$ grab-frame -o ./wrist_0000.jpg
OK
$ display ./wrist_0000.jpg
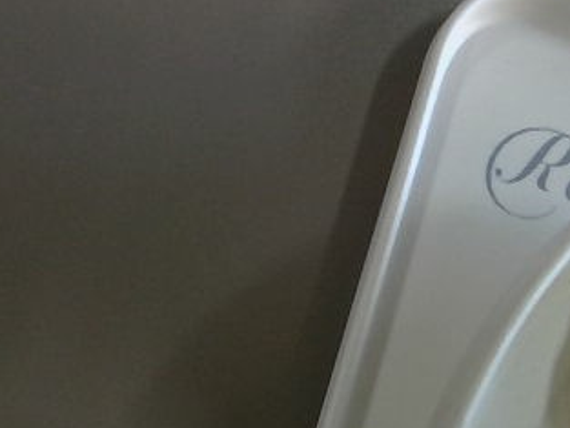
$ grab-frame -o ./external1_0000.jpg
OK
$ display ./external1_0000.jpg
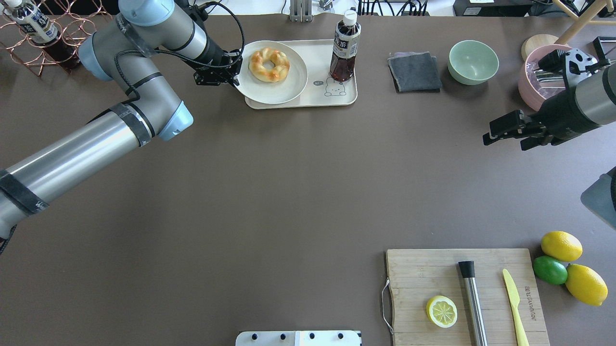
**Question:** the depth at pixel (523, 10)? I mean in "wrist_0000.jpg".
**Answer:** 245 millimeters.

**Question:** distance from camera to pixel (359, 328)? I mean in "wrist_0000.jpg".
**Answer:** 221 millimeters.

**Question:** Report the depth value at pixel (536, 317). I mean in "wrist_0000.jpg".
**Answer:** 199 millimeters.

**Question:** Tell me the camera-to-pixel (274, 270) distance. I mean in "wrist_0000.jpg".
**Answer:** 220 millimeters.

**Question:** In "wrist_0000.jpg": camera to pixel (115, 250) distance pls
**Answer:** 208 millimeters.

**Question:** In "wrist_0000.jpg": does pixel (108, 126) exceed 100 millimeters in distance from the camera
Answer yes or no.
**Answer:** Yes.

